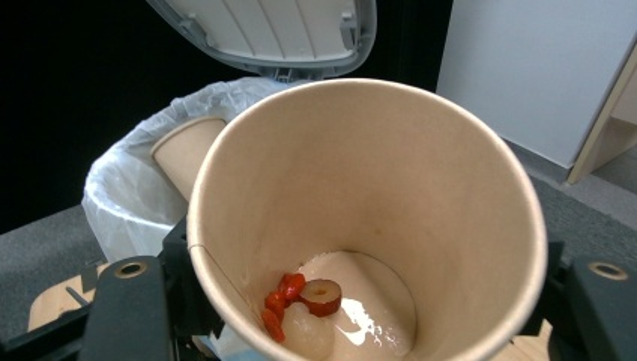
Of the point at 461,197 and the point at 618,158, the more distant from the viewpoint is the point at 618,158.
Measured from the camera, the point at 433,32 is 1.35 meters away.
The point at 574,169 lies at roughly 1.34 meters from the camera.
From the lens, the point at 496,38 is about 1.38 meters away.
